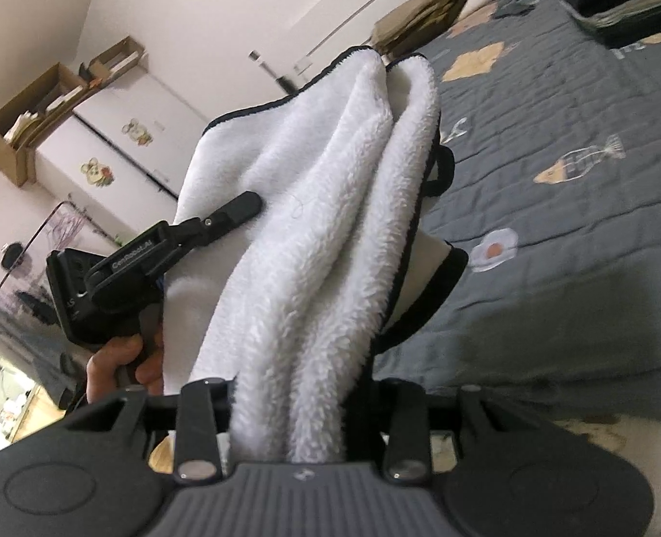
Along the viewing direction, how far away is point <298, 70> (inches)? 81.0 in
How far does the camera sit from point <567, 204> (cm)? 34.1 cm
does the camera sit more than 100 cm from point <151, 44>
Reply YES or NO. YES
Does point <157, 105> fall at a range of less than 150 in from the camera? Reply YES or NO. YES
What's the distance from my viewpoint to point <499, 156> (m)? 0.498 m
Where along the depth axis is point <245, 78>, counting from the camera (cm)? 225.0 cm
